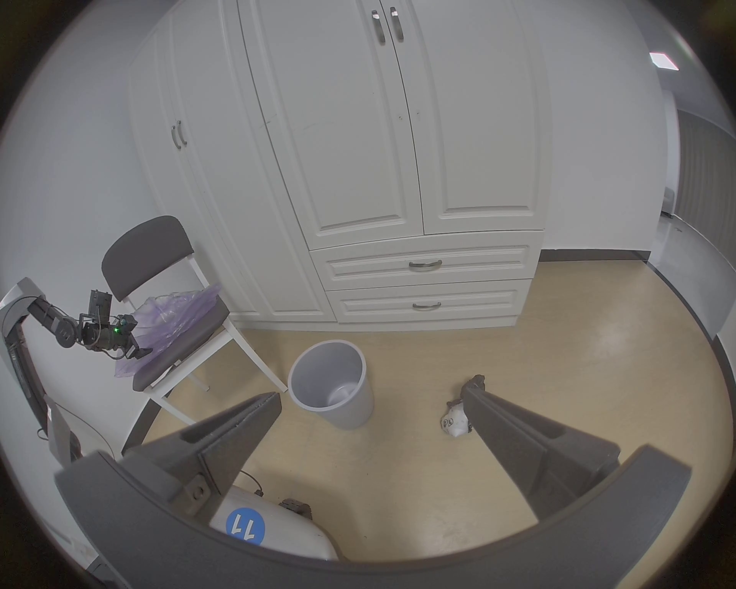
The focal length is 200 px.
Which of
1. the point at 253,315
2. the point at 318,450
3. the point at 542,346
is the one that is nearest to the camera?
the point at 318,450

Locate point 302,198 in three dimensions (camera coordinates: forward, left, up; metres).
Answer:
(0.570, 0.206, 0.305)

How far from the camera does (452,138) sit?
1.310 ft

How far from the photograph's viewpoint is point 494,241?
543mm

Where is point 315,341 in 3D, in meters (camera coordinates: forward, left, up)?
(0.949, 0.260, -0.226)

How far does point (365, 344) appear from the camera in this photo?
0.873 metres

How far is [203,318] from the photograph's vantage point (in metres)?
0.482

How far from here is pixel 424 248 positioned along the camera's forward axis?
0.608 m

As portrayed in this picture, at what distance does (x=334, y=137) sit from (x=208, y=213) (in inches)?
23.93

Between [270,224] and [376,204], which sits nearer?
[376,204]

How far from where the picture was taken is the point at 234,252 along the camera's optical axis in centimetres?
75.0

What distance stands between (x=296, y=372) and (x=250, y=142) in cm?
73.0

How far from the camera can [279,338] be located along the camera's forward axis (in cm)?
101.7

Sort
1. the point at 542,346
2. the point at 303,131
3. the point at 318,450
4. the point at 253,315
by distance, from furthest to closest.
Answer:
the point at 253,315, the point at 542,346, the point at 318,450, the point at 303,131

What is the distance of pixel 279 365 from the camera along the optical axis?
86.3 centimetres

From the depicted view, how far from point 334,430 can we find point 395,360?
35.2cm

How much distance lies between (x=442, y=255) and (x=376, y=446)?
642mm

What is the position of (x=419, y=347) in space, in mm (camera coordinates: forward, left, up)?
(797, -217, -219)

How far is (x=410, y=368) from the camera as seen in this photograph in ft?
2.400

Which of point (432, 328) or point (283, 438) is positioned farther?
point (432, 328)

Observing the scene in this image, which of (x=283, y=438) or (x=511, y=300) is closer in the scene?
(x=283, y=438)

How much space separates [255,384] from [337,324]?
0.485 meters

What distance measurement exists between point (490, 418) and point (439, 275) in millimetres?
638
